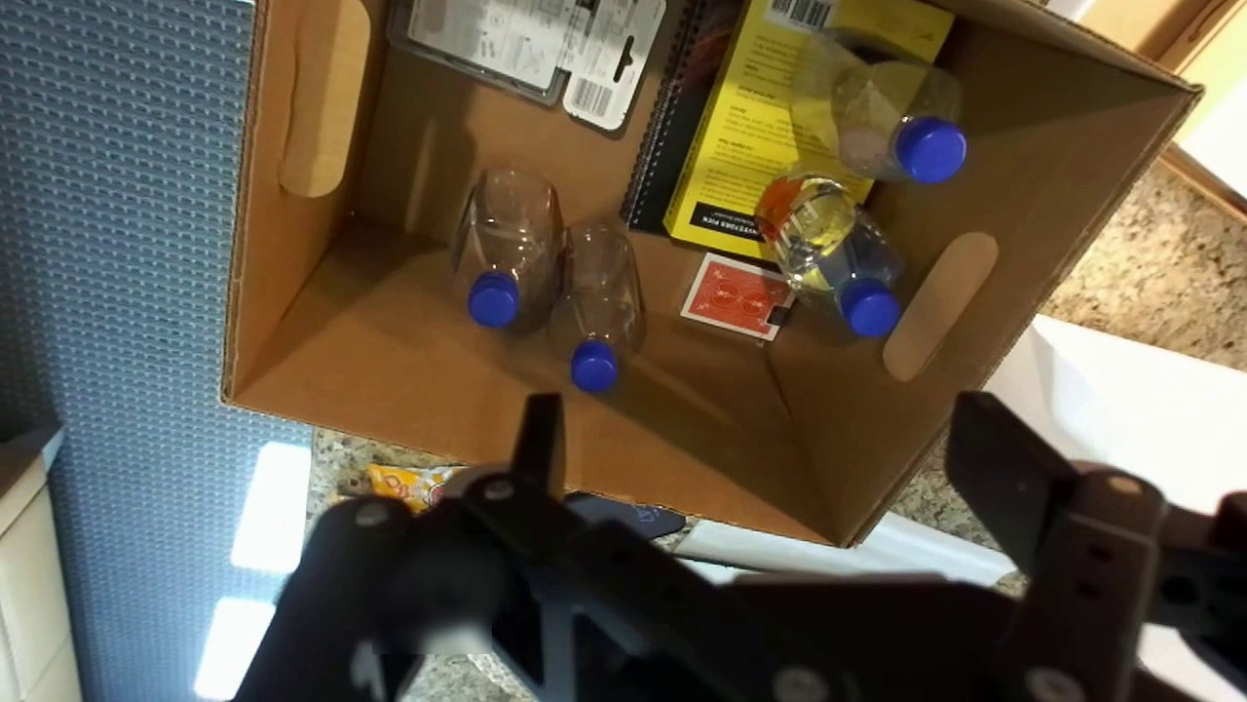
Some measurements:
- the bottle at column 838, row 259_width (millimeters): 65
